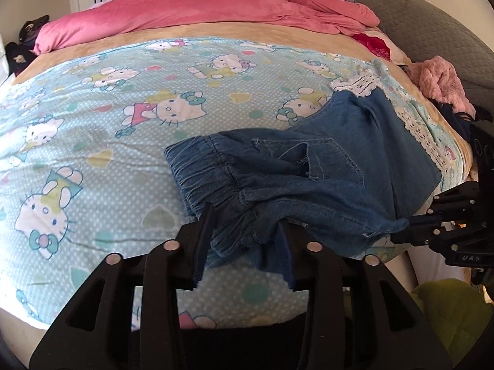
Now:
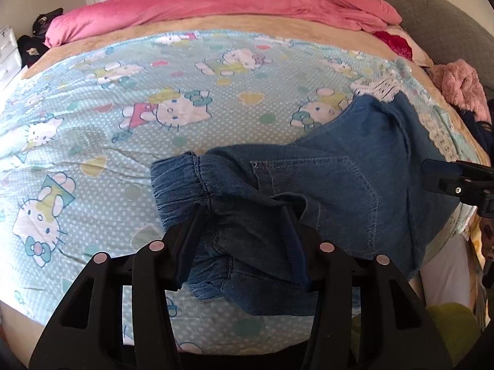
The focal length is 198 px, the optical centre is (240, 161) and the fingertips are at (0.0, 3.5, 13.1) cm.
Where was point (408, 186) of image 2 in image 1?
[388, 165]
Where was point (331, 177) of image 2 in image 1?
[320, 156]
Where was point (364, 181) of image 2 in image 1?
[348, 159]
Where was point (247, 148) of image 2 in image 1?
[246, 131]
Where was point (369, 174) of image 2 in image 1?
[353, 154]
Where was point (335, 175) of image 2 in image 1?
[323, 154]
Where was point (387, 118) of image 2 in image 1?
[363, 111]
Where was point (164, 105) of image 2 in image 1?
[163, 104]
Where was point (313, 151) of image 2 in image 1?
[302, 134]
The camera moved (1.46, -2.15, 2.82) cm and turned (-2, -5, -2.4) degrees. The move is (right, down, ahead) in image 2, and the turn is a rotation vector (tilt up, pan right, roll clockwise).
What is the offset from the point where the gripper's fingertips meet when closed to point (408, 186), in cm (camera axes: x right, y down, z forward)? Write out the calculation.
Same point in image 1: (388, 165)
Lens distortion: too large to triangulate
Depth by eye ≈ 16.6 cm
Right of the camera ≈ 19.5 cm
Down from the camera ≈ 2.9 cm
Offset = (right, down, depth) - fingertips = (19.5, 2.9, 16.6) - (0.0, 3.5, 13.1) = (19.5, -0.6, 3.5) cm
Would closing now pinch that exact spot? no
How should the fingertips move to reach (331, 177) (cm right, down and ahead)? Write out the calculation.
Same point in image 1: (320, 156)
Lens distortion: small
Without the rotation = (320, 156) rotated by (2, 5, 2.4) degrees = (341, 153)
Parallax in y = 153 - 177 = -24 px
Pixels from centre = 153 - 161 = -8 px
Depth = (focal length · move down - pixels from centre · move ahead) / parallax = (198 · (-2.15) - (-8) · 2.82) / (-24) = (-425.7 - (-22.56)) / (-24) = -403.14 / (-24) = 16.8 cm
Right of the camera ≈ 8.4 cm
Down from the camera ≈ 1.5 cm
Offset = (right, down, depth) - fingertips = (8.4, 1.5, 16.8) - (0.0, 3.5, 13.1) = (8.4, -2.0, 3.7) cm
Would closing now pinch that exact spot? no
